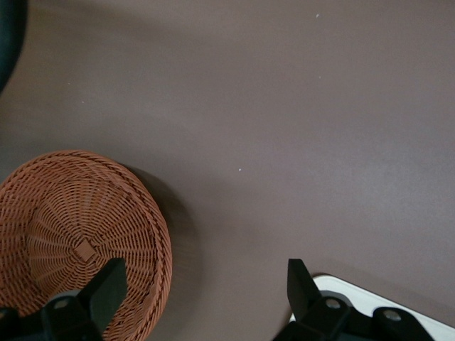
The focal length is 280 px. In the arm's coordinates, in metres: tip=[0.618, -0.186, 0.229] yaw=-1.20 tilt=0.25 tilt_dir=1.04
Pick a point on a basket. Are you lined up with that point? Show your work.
Basket: at (76, 211)
Where the gripper would land: (246, 216)
Gap right in the picture ≈ -0.254 m
Gap up in the picture ≈ 0.008 m
Picture right, in the arm's axes = (cos(yaw), sin(yaw)) = (cos(-1.20), sin(-1.20)) = (0.362, -0.932)
Picture up, in the arm's axes = (-sin(yaw), cos(yaw)) = (0.932, 0.362)
Move = gap right · picture right + gap up · picture up = -0.254 · (0.362, -0.932) + 0.008 · (0.932, 0.362) = (-0.084, 0.240) m
Target = tip + move = (0.618, -0.186) + (-0.084, 0.240) = (0.534, 0.054) m
Length of the move = √((-0.084)² + 0.240²) = 0.254 m
Lined up (within 0.02 m)? 0.254 ≥ 0.02, so no
